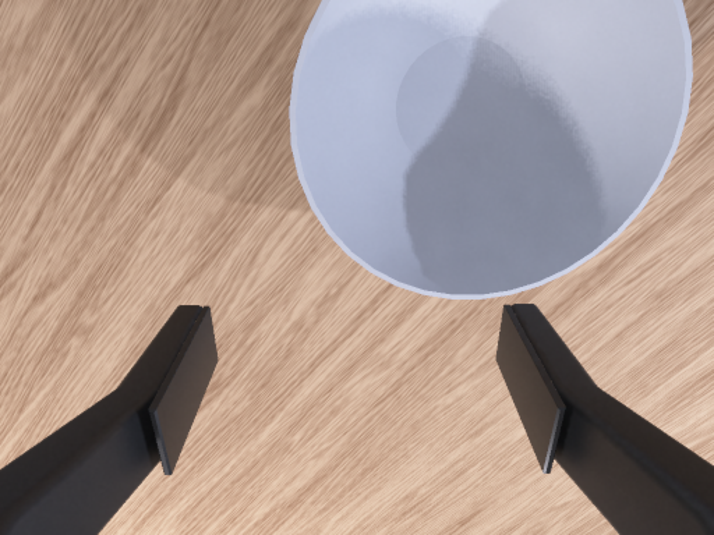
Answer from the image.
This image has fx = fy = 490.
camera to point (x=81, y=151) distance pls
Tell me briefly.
Looks like 31.3 cm.
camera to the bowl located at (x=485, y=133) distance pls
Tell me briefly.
Looks like 30.7 cm.
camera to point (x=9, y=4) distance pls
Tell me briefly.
Looks like 27.6 cm.
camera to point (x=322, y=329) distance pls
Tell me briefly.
Looks like 37.6 cm.
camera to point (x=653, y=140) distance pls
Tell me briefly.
Looks like 25.7 cm.
